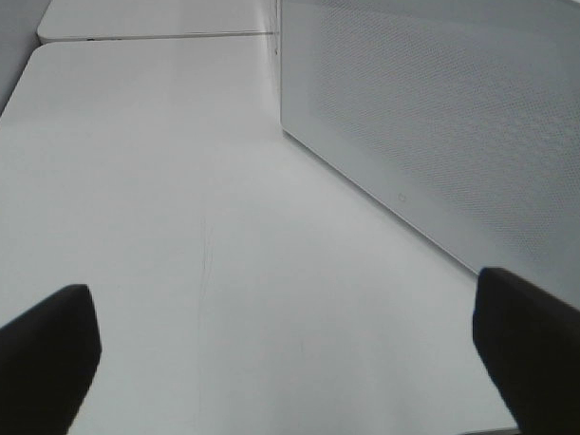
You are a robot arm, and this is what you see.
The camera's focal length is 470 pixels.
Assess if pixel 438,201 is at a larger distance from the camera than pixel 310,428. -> Yep.
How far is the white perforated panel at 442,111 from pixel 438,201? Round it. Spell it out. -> Nine centimetres.
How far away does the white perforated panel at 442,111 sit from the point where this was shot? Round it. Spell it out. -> Thirty-five centimetres.
